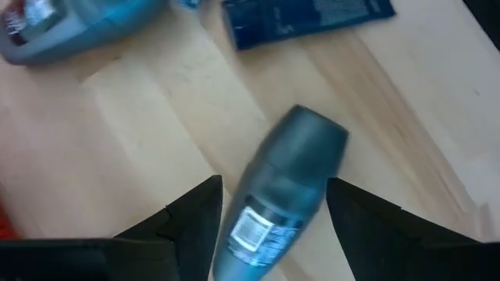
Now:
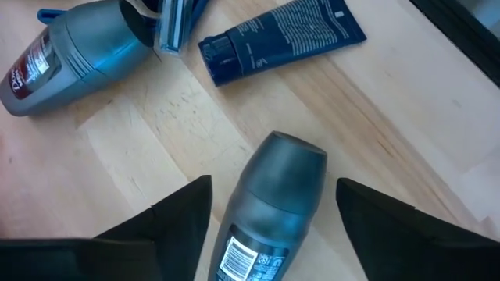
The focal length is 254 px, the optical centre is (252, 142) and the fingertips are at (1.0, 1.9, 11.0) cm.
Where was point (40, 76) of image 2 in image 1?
[42, 21]
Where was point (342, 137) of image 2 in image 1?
[359, 115]
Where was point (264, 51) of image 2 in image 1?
[292, 18]
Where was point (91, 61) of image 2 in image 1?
[101, 8]
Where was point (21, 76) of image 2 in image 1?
[19, 20]
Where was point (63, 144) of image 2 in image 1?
[64, 100]
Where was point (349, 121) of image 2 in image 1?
[367, 99]
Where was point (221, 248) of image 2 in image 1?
[233, 217]
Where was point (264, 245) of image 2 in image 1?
[279, 216]
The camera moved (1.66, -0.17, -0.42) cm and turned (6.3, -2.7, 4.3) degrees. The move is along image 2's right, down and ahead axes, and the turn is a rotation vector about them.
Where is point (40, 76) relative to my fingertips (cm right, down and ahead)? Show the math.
Match in image 1: (42, 21)
Lens distortion: small
With the camera's turn undone = (42, 21) rotated by (-6.3, 2.7, -4.3) degrees = (62, 71)
Parallax in x = 62 - 40 = 22 px
Pixels from centre = 62 - 252 = -190 px
Depth = (focal length * move right - pixels from centre * move ahead) / parallax = (254 * 1.66 - (-190) * (-0.42)) / 22 = (421.64 - 79.8) / 22 = 341.84 / 22 = 15.5 cm
Right of the camera ≈ -13.1 cm
Down from the camera ≈ -4.1 cm
From the fingertips = (right, down, depth) - fingertips = (-13.1, -4.1, 15.5) - (1.0, 1.9, 11.0) = (-14.1, -6.0, 4.5) cm
If I closed now, would that point be between the fingertips? no
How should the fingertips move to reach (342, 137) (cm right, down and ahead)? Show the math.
Match in image 1: (359, 115)
Lens distortion: small
With the camera's turn undone = (359, 115) rotated by (-6.3, 2.7, -4.3) degrees = (371, 134)
Parallax in x = 371 - 342 = 29 px
Pixels from centre = 371 - 252 = 119 px
Depth = (focal length * move right - pixels from centre * move ahead) / parallax = (254 * 1.66 - 119 * (-0.42)) / 29 = (421.64 - (-49.98)) / 29 = 471.62 / 29 = 16.3 cm
Right of the camera = (x - centre x) * depth / focal length = (342 - 252) * 16.3 / 254 = 5.8 cm
Down from the camera = (y - centre y) * depth / focal length = (137 - 142) * 16.3 / 254 = -0.3 cm
From the fingertips = (right, down, depth) - fingertips = (5.8, -0.3, 16.3) - (1.0, 1.9, 11.0) = (4.8, -2.2, 5.3) cm
If I closed now, would that point be between the fingertips? no
